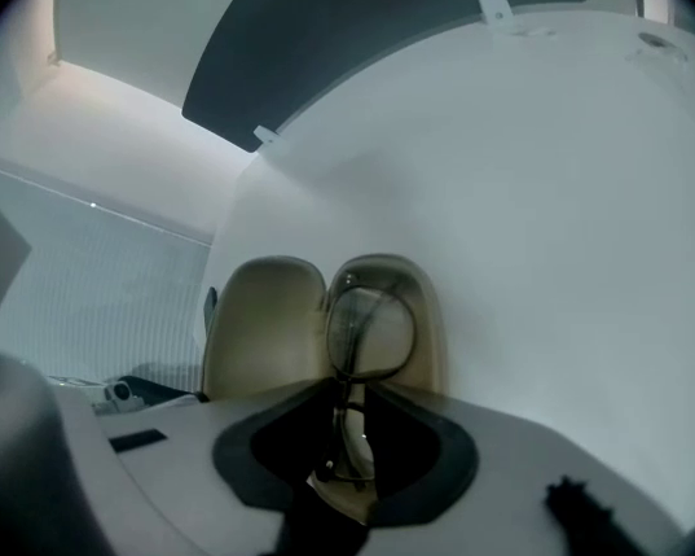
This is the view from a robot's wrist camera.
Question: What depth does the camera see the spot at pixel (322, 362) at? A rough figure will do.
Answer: 13 centimeters

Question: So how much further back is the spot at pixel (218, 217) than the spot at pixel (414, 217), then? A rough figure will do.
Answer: 53 centimeters

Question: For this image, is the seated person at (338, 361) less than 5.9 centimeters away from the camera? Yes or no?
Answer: I don't see any seated person in this image.

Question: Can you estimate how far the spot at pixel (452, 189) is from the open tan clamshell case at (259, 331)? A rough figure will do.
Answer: 17 centimeters

